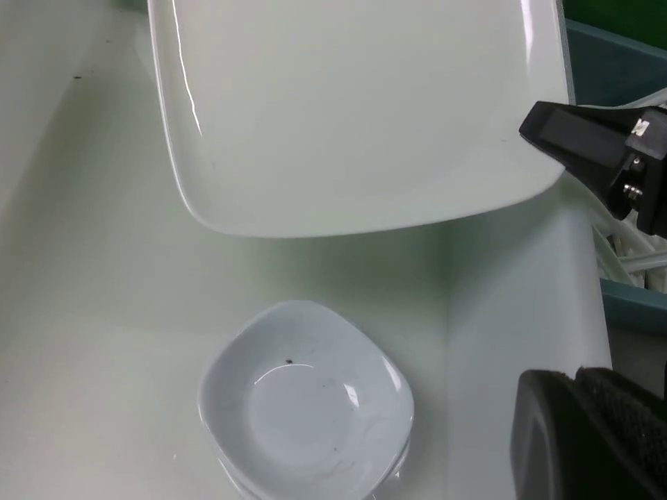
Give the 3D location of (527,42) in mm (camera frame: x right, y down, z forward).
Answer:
(115, -123, 378)

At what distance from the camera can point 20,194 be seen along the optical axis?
444 millimetres

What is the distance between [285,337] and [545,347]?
177 mm

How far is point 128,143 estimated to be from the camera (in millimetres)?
495

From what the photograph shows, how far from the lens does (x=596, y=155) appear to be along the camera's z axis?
0.310 metres

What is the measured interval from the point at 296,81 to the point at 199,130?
2.43 inches

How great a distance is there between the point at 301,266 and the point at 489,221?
0.146 meters

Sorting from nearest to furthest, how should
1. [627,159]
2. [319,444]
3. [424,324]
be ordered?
1. [627,159]
2. [319,444]
3. [424,324]

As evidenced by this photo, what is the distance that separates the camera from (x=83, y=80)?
0.516m

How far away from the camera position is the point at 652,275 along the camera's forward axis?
537 millimetres

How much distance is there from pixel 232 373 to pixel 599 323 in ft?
0.757

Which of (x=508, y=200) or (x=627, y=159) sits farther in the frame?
(x=508, y=200)

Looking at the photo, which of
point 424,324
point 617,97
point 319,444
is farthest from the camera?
point 617,97

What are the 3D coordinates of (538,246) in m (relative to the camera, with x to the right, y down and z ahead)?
(0.128, -0.002, 0.397)

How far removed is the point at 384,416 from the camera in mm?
434

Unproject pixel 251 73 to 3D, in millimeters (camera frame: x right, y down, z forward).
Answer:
(-47, -101, 360)

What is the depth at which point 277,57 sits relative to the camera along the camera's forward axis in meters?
0.363

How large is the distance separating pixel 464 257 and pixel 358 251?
0.083 metres

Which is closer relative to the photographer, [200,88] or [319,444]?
[200,88]

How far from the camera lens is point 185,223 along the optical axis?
1.547ft

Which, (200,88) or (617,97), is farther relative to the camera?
(617,97)

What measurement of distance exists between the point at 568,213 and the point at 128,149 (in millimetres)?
327

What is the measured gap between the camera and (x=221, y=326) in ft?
1.435
